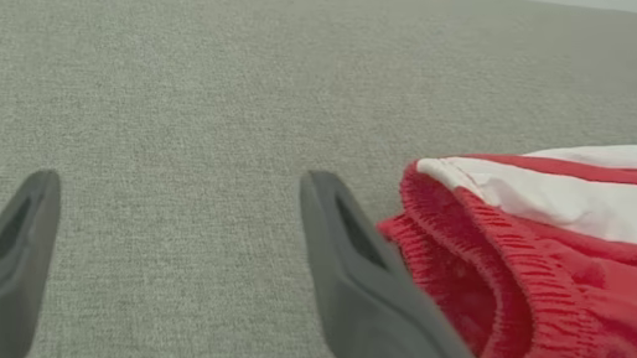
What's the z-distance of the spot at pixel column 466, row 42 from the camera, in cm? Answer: Around 44 cm.
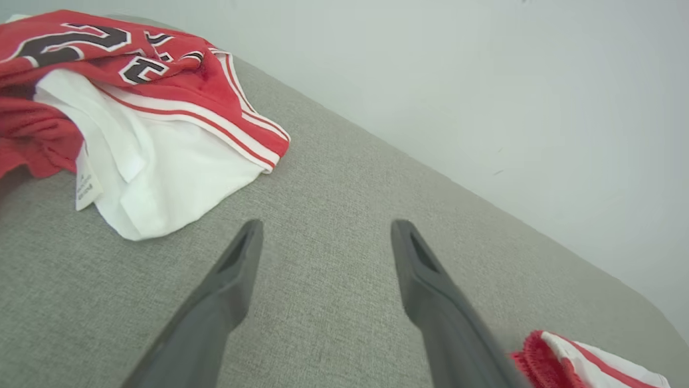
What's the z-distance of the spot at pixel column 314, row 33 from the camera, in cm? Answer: Around 52 cm.
